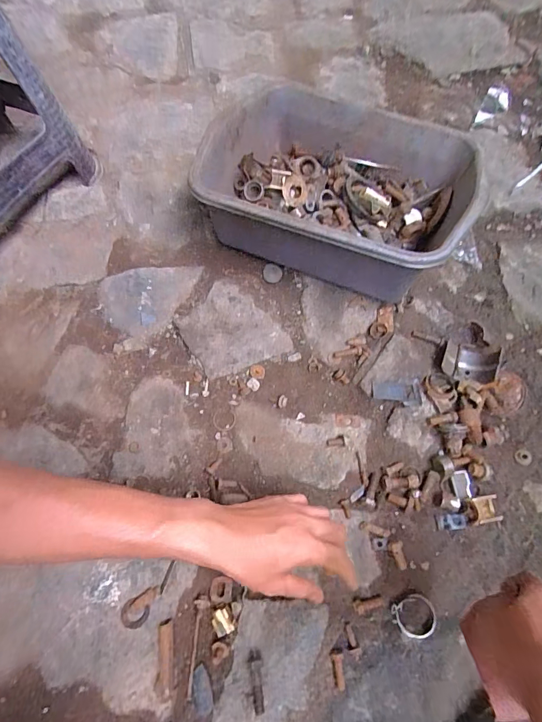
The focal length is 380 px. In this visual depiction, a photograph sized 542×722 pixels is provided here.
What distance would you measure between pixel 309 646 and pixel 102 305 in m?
0.478

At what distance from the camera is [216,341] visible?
1.654 feet

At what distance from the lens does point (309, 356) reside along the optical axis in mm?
507

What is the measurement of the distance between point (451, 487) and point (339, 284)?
290 millimetres

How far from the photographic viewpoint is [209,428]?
18.65 inches

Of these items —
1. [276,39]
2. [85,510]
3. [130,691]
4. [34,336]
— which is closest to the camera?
[85,510]

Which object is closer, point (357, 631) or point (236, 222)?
point (357, 631)

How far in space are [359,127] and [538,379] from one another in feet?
1.397

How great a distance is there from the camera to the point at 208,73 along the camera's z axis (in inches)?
28.34

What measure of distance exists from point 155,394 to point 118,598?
0.222 meters

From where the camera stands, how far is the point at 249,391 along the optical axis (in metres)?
0.488

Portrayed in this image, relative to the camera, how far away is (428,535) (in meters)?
0.425

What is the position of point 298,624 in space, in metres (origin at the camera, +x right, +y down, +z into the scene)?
(0.027, 0.267, 0.387)

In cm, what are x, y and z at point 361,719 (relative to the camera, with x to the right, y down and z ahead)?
(8.5, 33.9, 36.2)

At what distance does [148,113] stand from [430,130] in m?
0.487

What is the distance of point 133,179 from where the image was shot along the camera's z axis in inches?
24.26

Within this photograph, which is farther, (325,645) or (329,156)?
(329,156)

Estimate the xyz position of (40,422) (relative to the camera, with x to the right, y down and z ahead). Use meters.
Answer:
(-0.287, 0.076, 0.476)

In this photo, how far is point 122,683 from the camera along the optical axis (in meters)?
0.375

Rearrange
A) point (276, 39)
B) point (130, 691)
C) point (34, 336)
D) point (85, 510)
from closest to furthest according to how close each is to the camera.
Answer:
point (85, 510)
point (130, 691)
point (34, 336)
point (276, 39)

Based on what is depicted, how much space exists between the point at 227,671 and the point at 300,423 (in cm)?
26.4

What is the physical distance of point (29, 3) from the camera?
0.761 meters
